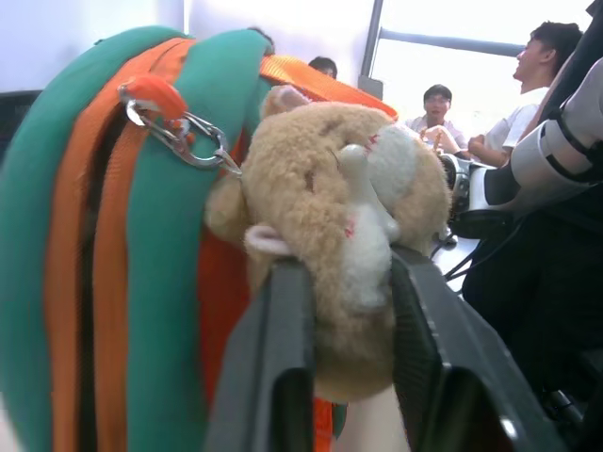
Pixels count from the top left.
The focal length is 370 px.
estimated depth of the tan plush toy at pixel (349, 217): 87 millimetres
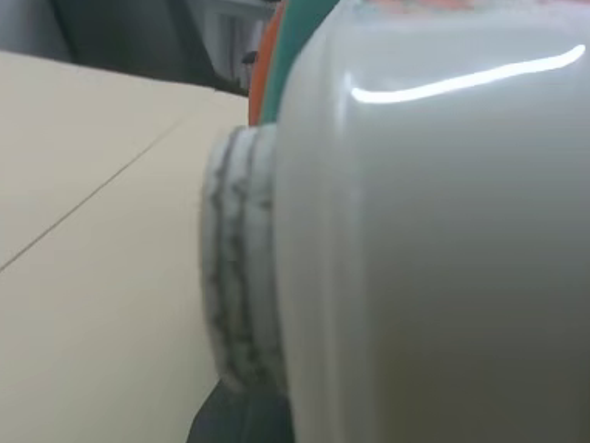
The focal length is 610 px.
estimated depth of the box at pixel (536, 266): 56 millimetres
